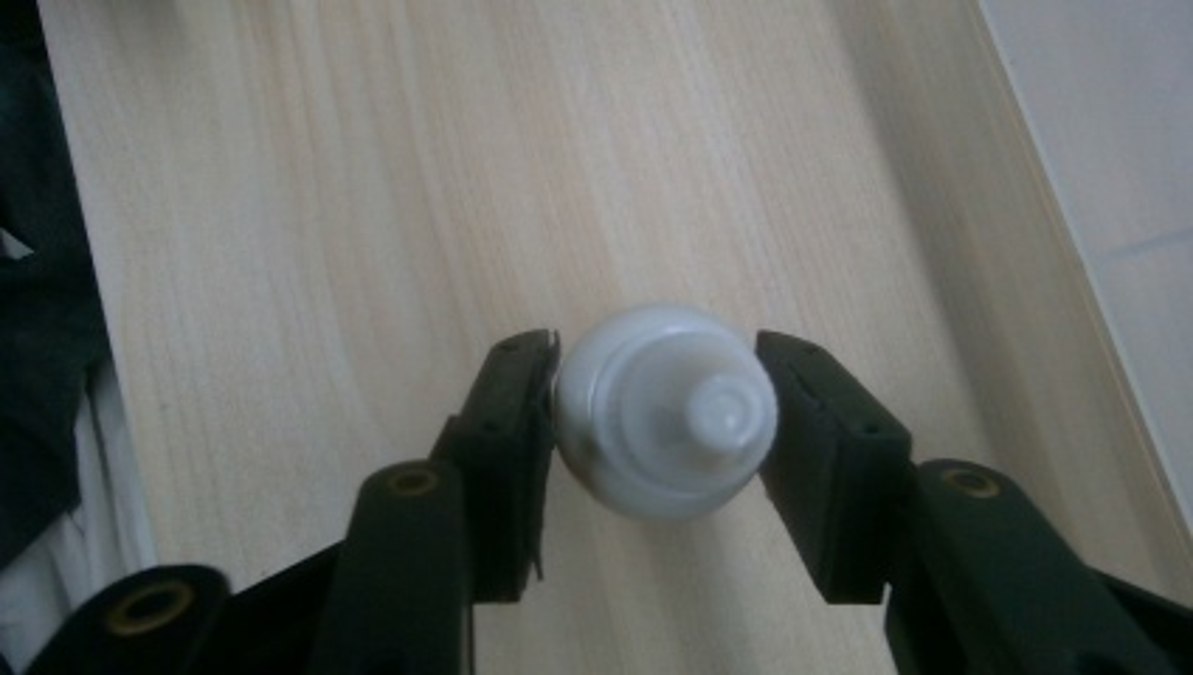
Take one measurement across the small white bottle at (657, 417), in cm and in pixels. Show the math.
Actual size ≈ 2.9 cm
Opposite edges: (584, 481), (744, 343)
Size in pixels = √((744 - 584)² + (481 - 343)²) = 211 px
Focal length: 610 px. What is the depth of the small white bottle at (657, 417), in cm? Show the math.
Depth = focal length × actual size / size in pixels = 610 × 2.9 / 211 = 8.4 cm
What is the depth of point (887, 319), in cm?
13.6
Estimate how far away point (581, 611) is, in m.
0.13
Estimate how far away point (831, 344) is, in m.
0.14
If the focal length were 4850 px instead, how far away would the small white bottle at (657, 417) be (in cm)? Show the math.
Depth = focal length × actual size / size in pixels = 4850 × 2.9 / 211 = 66.7 cm
